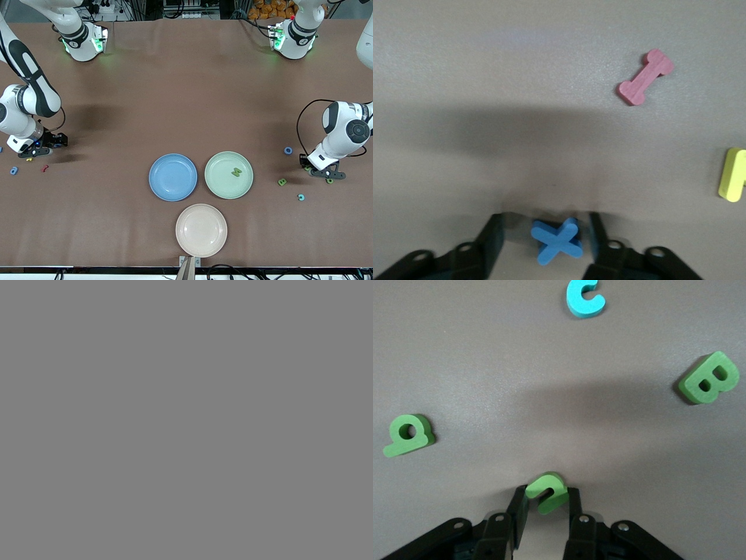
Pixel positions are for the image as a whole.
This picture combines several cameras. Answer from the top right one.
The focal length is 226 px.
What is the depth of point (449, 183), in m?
0.151
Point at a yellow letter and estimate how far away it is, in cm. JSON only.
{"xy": [732, 175], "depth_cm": 13.7}
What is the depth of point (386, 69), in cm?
14.0
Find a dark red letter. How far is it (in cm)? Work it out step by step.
Pixel: (646, 76)
Edges: (623, 100), (665, 55)
Size in pixels = √((665 − 623)² + (100 − 55)²) = 62 px
Actual size ≈ 3.4 cm
Depth = focal length × actual size / size in pixels = 226 × 3.4 / 62 = 12.4 cm
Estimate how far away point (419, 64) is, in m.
0.139
